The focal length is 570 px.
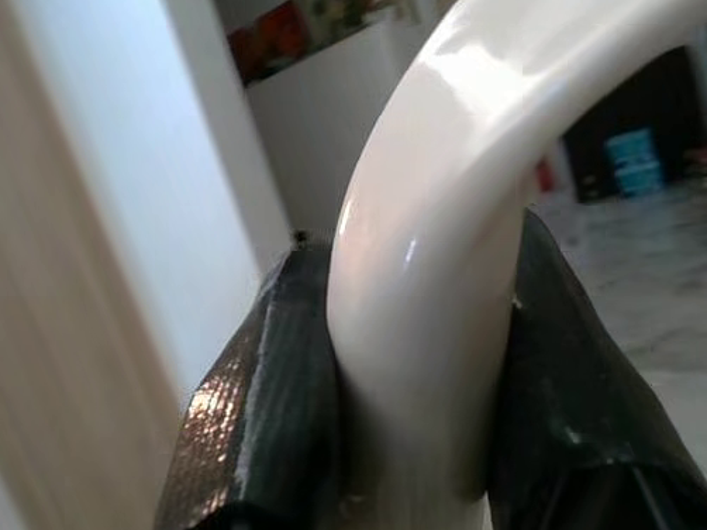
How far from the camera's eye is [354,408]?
6.7cm

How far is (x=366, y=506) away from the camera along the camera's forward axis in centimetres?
7.1

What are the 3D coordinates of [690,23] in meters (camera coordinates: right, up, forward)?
(0.039, 0.028, 0.068)

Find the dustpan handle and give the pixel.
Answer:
(476, 147)

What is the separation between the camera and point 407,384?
6.3 centimetres

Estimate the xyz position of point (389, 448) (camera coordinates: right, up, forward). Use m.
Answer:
(0.004, -0.021, 0.067)

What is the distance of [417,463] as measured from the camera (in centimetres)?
6.7

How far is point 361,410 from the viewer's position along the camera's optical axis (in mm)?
67

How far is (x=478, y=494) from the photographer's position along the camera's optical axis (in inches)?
2.85

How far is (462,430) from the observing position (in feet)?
0.21

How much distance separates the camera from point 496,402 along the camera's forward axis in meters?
0.06
